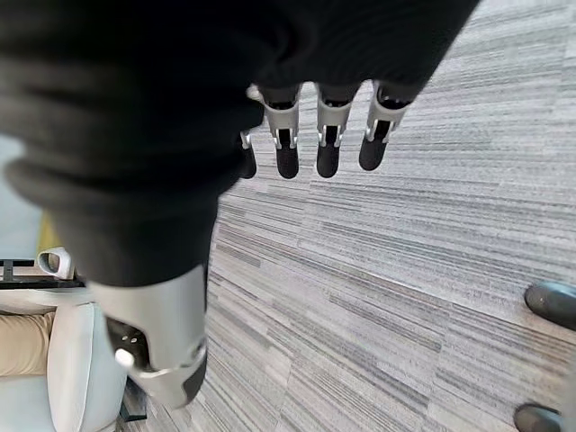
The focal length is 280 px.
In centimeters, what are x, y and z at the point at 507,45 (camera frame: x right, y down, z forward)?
(42.6, -34.3, 50.9)

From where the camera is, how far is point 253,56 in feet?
0.173

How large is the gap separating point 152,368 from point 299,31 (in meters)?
0.082

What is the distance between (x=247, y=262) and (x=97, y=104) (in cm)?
92.4

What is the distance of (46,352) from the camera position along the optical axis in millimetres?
1321

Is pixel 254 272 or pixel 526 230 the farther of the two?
pixel 254 272

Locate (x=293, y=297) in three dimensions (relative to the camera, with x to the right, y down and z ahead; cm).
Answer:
(5.2, 19.0, 80.3)

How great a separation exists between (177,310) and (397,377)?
649 mm

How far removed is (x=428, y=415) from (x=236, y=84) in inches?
26.69

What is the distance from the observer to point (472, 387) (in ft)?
1.615

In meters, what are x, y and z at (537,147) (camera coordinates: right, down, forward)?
(0.441, -0.142, 0.470)

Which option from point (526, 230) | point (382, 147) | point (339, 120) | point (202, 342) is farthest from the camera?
point (526, 230)

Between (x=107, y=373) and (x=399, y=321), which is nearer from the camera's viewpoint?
(x=399, y=321)

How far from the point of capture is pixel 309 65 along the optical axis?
6.4cm

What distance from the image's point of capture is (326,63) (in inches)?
2.52

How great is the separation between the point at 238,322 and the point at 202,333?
0.927 metres

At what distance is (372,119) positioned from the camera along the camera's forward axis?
135 mm

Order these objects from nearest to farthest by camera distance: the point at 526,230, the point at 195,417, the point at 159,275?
the point at 159,275, the point at 526,230, the point at 195,417

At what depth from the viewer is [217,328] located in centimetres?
103.1

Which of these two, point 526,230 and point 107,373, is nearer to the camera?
point 526,230

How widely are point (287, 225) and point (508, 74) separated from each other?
583mm

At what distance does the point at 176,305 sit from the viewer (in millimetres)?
65

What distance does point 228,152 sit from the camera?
6.0cm
